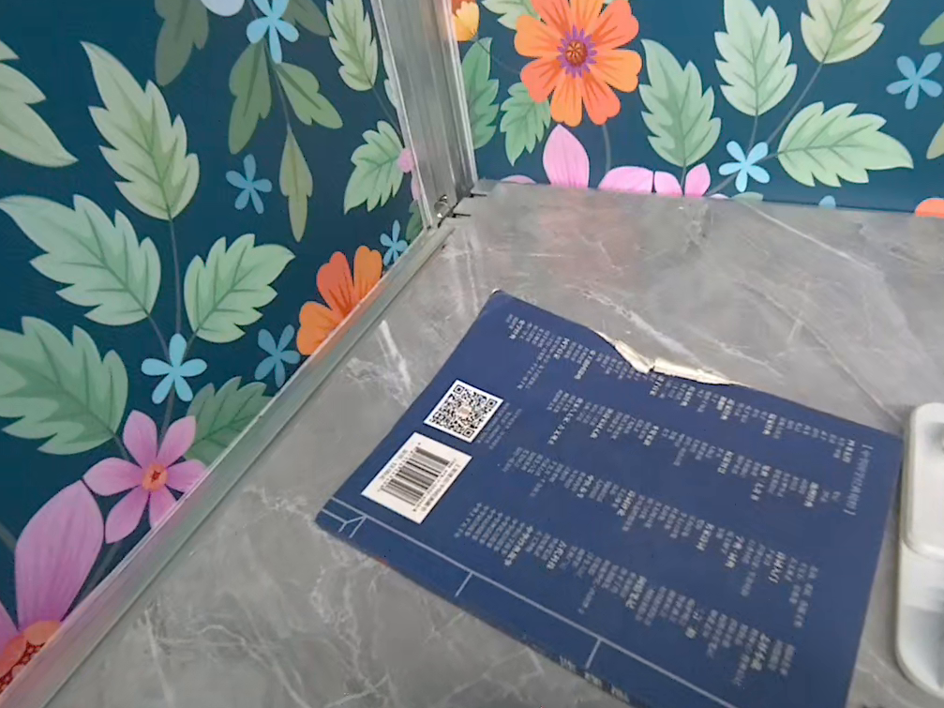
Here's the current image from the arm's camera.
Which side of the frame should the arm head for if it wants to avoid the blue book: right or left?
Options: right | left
left

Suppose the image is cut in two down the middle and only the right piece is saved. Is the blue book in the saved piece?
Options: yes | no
yes

